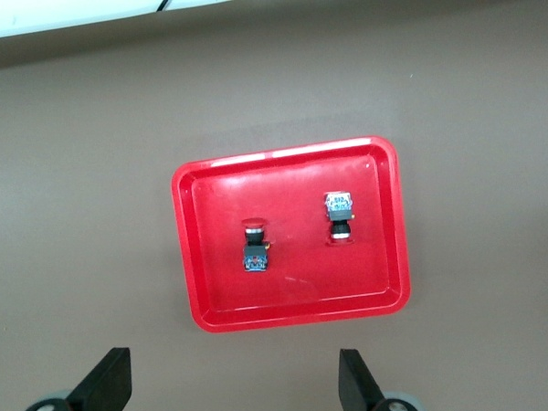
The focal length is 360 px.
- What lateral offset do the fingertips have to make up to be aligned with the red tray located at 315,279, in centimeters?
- right: 9.9 cm
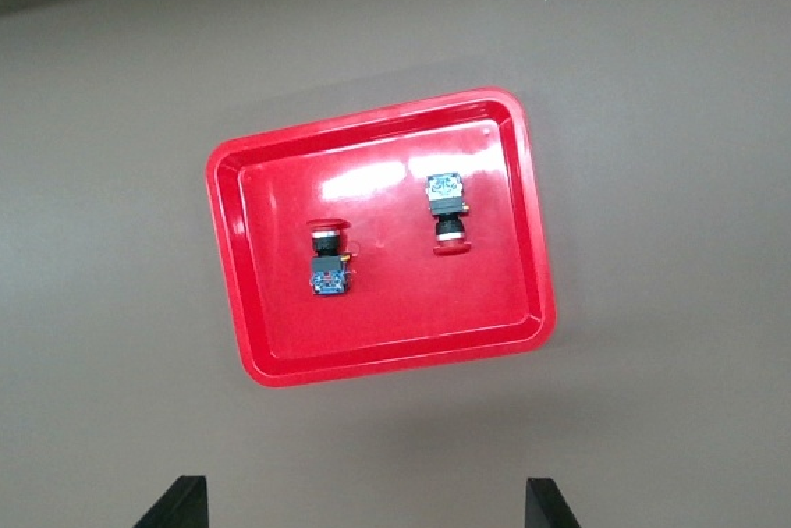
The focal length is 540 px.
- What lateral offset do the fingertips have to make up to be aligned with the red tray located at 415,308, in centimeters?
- right: 2.3 cm
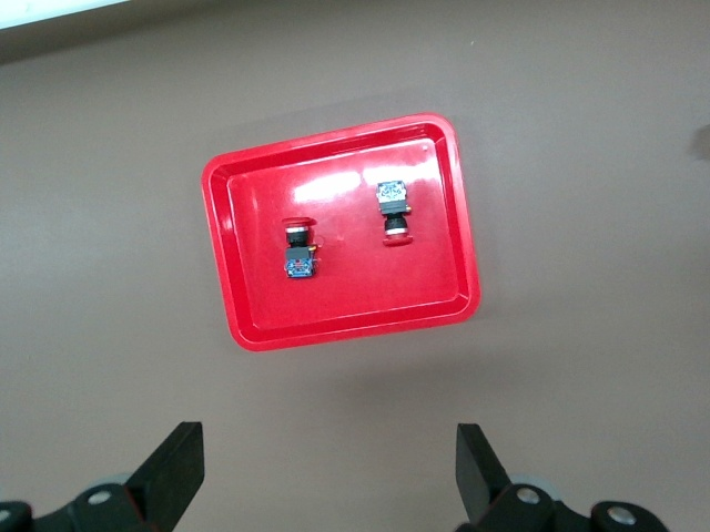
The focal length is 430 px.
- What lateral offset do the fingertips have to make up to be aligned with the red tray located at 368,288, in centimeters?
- right: 2.3 cm
